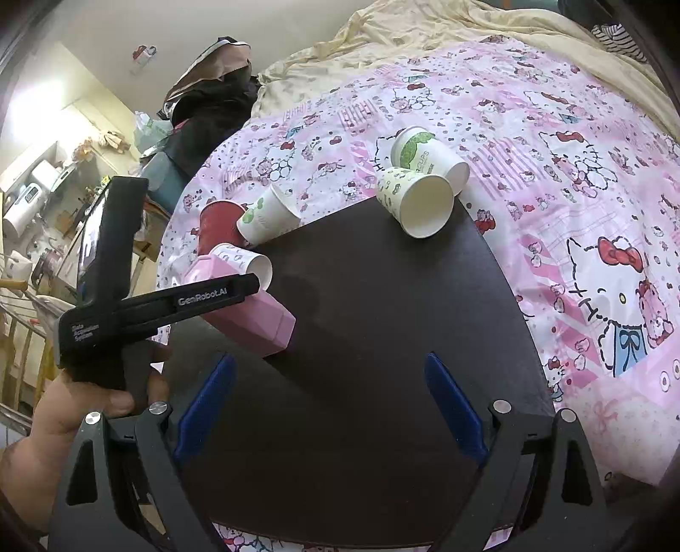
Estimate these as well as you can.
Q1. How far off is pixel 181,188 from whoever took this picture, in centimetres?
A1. Approximately 62.9 cm.

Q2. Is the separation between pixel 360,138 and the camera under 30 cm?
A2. Nope.

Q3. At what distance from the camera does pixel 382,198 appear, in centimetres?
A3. I'd estimate 27.8 cm.

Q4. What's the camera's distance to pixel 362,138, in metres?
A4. The depth is 0.432 m.

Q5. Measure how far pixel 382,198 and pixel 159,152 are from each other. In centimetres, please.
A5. It comes to 72.0 cm.

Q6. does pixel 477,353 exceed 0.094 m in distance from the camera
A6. Yep.

